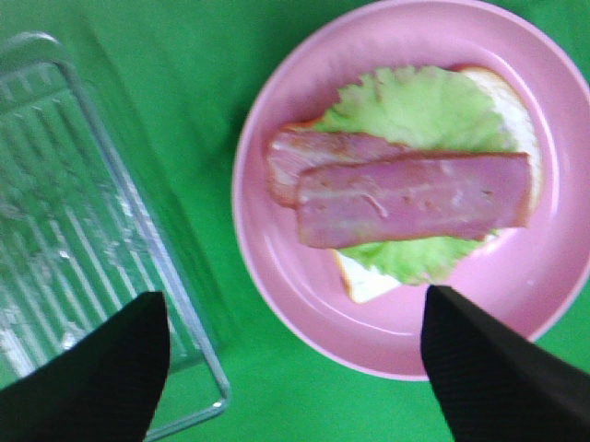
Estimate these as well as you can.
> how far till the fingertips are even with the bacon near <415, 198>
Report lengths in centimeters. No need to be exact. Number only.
13
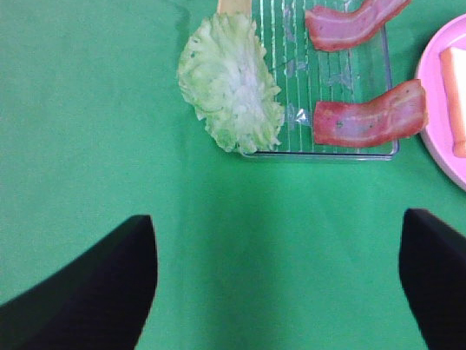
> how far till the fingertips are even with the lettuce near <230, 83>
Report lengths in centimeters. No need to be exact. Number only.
22
